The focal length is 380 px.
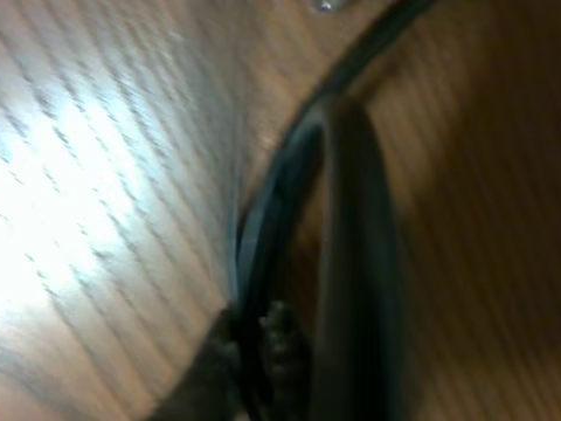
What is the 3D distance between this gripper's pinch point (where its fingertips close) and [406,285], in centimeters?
4.4

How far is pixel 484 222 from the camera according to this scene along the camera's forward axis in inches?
3.70

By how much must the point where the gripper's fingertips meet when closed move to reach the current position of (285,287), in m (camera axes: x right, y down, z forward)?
(0.011, -0.015, 0.002)

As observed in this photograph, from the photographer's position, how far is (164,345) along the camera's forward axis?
10.1 centimetres

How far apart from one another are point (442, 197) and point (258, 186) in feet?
0.14

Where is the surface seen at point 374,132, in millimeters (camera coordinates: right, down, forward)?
(20, -17, 84)

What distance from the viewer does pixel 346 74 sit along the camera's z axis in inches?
3.22

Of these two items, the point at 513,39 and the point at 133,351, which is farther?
the point at 133,351

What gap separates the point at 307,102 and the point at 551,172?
0.187 feet

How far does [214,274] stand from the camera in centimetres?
9.5

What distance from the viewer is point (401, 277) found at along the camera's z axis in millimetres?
96

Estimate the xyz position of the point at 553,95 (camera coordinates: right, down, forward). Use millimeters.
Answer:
(57, -24, 85)

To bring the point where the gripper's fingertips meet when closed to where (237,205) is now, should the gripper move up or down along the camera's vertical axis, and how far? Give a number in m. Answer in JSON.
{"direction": "up", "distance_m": 0.036}

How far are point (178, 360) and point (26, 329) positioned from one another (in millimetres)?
43

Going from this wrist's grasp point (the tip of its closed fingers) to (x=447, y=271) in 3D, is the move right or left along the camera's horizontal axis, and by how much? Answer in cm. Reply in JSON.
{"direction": "right", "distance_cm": 5.0}

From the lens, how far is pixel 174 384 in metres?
0.11

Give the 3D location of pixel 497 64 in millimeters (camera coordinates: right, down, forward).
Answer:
(45, -30, 83)

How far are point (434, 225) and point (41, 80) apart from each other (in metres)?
0.10

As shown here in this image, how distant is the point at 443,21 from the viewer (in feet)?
0.26

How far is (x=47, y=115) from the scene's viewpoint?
0.265 feet

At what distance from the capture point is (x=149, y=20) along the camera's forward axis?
76 millimetres

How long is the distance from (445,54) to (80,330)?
112 mm

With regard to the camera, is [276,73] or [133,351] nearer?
[276,73]
